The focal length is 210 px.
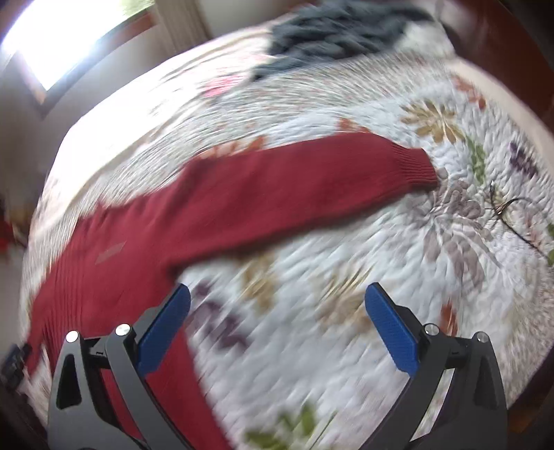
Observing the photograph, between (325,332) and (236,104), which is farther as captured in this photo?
(236,104)

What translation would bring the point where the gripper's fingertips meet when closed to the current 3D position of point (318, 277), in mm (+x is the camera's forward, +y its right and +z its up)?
(77, 40, -15)

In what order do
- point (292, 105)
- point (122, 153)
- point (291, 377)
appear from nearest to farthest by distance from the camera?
1. point (291, 377)
2. point (292, 105)
3. point (122, 153)

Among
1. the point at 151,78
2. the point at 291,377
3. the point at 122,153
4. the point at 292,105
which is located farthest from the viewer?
the point at 151,78

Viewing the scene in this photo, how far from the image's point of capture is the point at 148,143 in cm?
44.0

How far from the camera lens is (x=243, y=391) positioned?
167 millimetres

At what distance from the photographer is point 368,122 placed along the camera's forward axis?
0.948 ft

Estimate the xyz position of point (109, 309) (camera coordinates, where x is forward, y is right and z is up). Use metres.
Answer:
(0.234, -0.261, -0.129)

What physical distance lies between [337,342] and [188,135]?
1.389ft

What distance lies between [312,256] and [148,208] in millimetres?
280

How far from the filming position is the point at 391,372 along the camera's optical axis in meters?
0.15

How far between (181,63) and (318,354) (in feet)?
3.65

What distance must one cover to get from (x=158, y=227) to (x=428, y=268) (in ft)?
1.13

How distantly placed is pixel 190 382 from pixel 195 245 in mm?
167

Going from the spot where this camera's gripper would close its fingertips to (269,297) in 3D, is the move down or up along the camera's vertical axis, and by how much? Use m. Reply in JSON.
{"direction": "down", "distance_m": 0.036}

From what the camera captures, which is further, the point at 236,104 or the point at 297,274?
the point at 236,104

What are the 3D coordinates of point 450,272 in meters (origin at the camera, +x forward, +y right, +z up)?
(0.174, 0.193, -0.052)

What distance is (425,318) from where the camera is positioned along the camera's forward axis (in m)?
0.16

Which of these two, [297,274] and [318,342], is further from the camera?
[297,274]

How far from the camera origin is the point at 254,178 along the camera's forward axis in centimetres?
27.1

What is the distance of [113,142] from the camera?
51.4 centimetres

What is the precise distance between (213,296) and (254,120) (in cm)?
29.4

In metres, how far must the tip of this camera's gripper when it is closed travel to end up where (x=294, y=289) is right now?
0.08

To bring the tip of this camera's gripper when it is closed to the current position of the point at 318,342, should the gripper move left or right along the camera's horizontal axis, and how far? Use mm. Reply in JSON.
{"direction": "right", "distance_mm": 38}

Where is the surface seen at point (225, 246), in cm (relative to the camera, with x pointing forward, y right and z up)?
(23.7, -5.9, -2.3)

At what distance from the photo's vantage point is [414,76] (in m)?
0.32

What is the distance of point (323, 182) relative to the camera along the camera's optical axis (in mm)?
247
